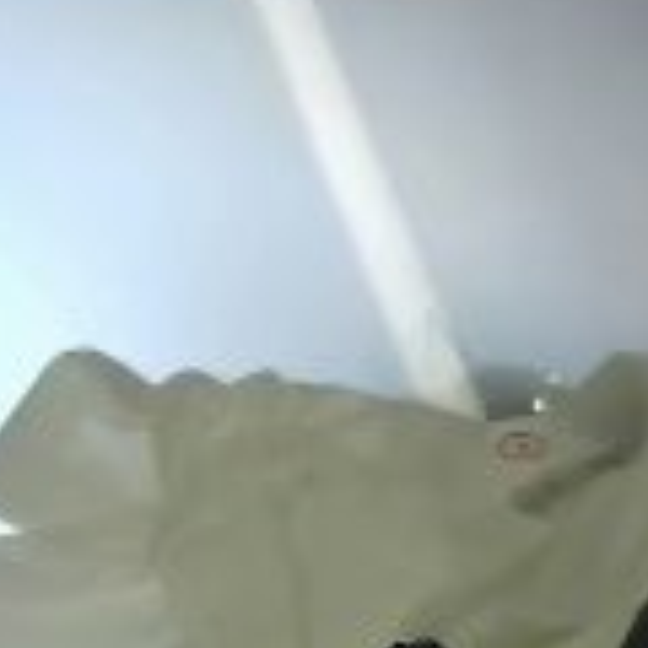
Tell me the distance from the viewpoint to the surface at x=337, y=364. 0.574 m
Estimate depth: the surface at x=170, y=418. 0.498 m
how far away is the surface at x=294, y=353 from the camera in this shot 0.564 m
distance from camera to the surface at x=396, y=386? 0.587 m
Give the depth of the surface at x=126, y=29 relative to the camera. 0.577 m
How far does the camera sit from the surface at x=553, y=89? 0.716 m
